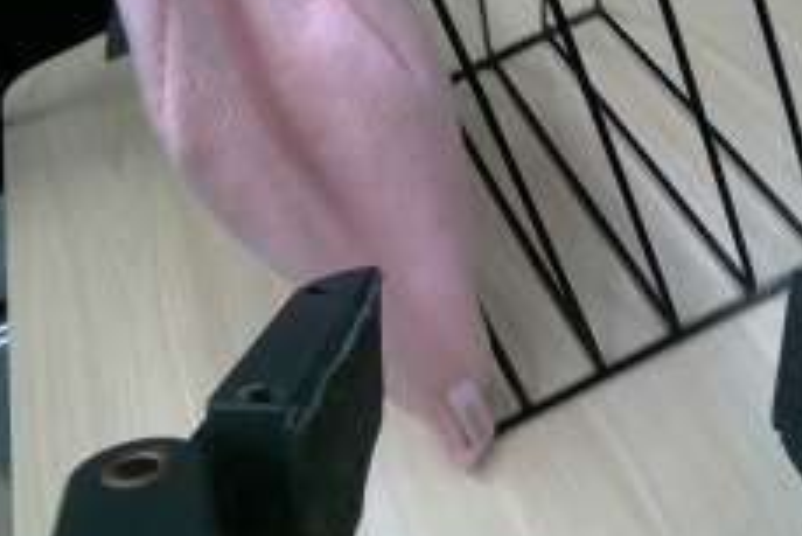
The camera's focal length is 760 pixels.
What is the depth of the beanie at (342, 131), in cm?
18.3
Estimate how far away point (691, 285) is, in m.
0.290
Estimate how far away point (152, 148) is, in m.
0.422
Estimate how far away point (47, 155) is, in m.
0.442
